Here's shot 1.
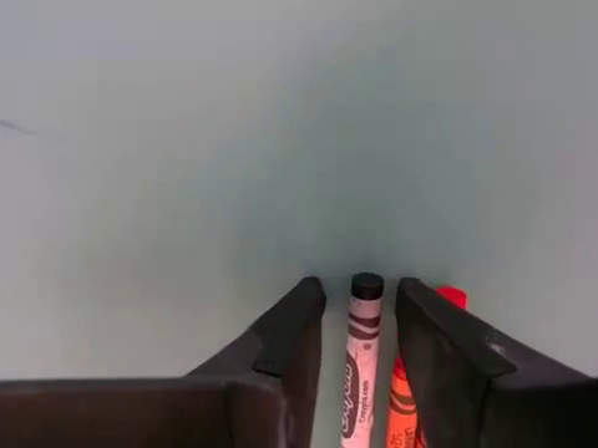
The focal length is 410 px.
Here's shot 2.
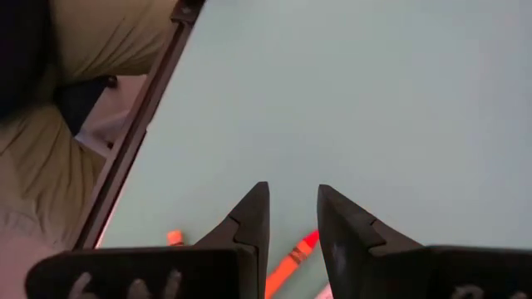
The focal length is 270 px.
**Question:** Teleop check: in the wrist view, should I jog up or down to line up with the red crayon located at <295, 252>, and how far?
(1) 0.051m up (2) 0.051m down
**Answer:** 2

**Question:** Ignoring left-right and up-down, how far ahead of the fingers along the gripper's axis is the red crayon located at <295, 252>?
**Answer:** 0.026m

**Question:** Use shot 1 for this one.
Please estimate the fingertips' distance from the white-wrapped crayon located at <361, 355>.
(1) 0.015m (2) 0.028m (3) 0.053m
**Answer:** 1

